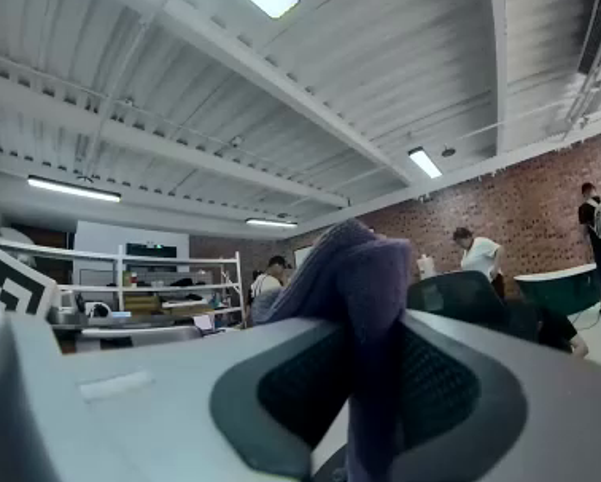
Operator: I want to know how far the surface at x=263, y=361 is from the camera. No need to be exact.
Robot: 7 cm
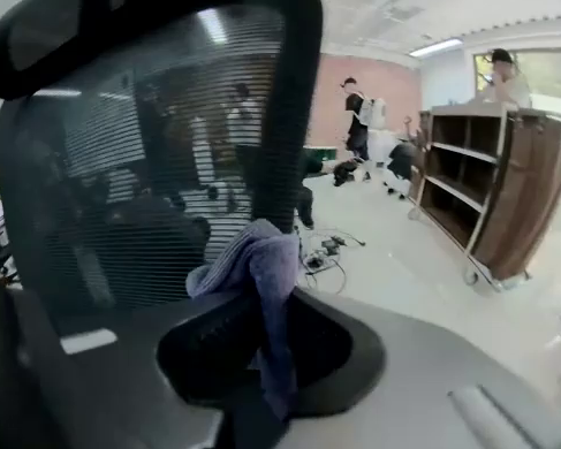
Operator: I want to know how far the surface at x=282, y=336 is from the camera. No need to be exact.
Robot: 10 cm
